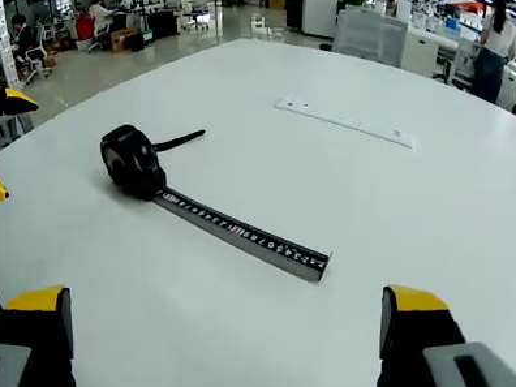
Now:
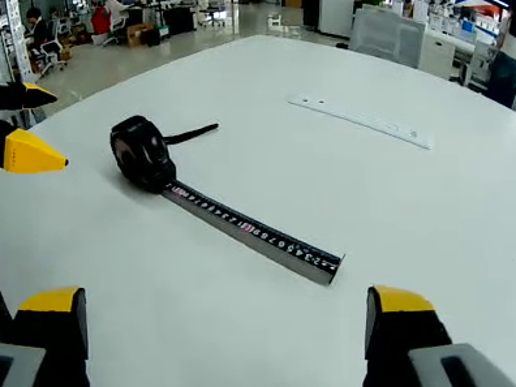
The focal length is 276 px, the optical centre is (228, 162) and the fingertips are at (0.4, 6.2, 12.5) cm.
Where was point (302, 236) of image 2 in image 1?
[290, 237]
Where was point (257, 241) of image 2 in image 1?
[247, 243]
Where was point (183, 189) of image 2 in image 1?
[173, 195]
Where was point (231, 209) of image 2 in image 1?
[221, 213]
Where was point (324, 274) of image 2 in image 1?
[313, 272]
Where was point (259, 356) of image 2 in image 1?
[254, 353]
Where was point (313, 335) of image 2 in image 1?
[305, 332]
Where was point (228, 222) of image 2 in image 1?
[218, 225]
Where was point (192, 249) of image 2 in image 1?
[184, 253]
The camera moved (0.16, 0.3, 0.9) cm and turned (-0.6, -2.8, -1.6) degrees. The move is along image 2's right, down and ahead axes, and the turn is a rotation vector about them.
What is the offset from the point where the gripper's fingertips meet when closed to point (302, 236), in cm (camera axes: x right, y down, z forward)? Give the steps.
Same point in image 1: (290, 237)
Lens distortion: small
Without the rotation = (290, 237) rotated by (0.6, 2.8, 1.6) degrees = (302, 237)
Disparity in y = 237 - 236 = 1 px, too small to triangulate
Depth ≈ 27.6 cm
Right of the camera ≈ 7.8 cm
Down from the camera ≈ 7.8 cm
From the fingertips = (right, down, depth) - fingertips = (7.8, 7.8, 27.6) - (0.4, 6.2, 12.5) = (7.4, 1.6, 15.1) cm
Between the fingers? no
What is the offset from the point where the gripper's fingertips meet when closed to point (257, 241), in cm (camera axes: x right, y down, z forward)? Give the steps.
Same point in image 1: (247, 243)
Lens distortion: small
Without the rotation = (247, 243) rotated by (0.6, 2.8, 1.6) degrees = (258, 241)
Disparity in x = 258 - 257 = 1 px, too small to triangulate
Depth ≈ 26.2 cm
Right of the camera ≈ 2.8 cm
Down from the camera ≈ 7.8 cm
From the fingertips = (right, down, depth) - fingertips = (2.8, 7.8, 26.2) - (0.4, 6.2, 12.5) = (2.4, 1.6, 13.7) cm
Between the fingers? no
